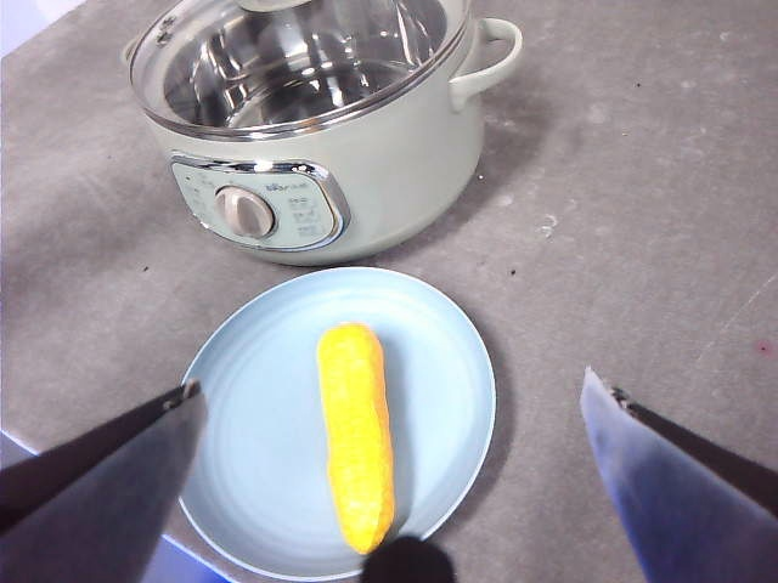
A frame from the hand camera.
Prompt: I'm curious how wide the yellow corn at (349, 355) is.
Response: ~1.4 in

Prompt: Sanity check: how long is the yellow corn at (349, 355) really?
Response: ~5.1 in

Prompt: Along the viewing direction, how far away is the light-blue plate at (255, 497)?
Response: ~12.8 in

